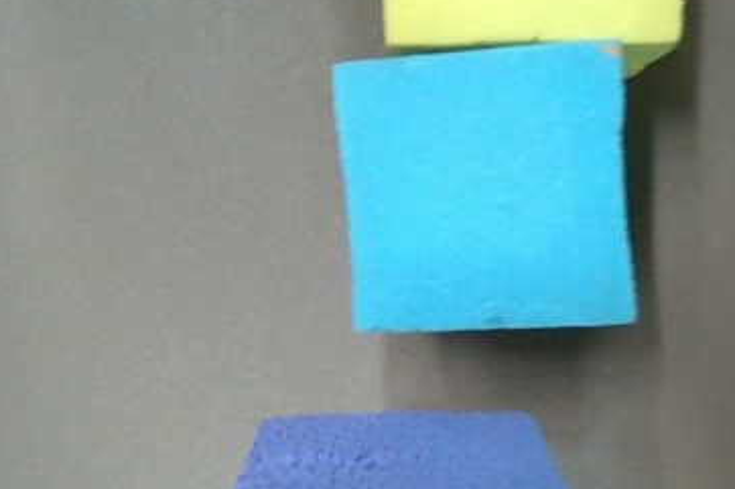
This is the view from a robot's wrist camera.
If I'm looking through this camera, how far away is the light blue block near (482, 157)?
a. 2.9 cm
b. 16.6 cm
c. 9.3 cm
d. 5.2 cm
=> b
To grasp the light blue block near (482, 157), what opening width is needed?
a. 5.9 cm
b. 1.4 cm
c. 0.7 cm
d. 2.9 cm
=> a
